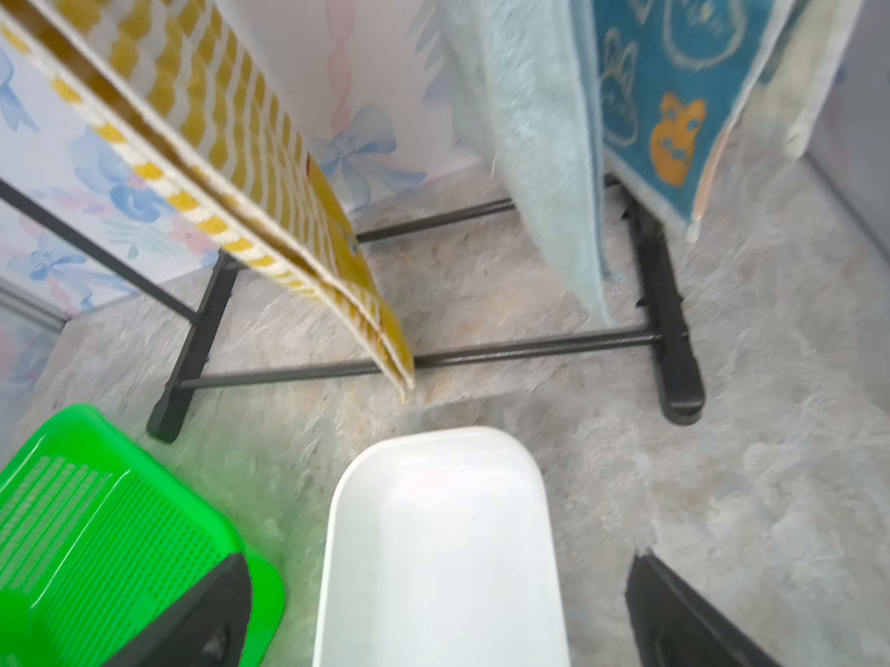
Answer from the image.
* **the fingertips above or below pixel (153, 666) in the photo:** above
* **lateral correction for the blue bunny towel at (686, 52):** right
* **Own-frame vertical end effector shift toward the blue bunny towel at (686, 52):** up
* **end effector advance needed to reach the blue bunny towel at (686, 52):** 7.0 inches
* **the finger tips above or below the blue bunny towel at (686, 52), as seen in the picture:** below
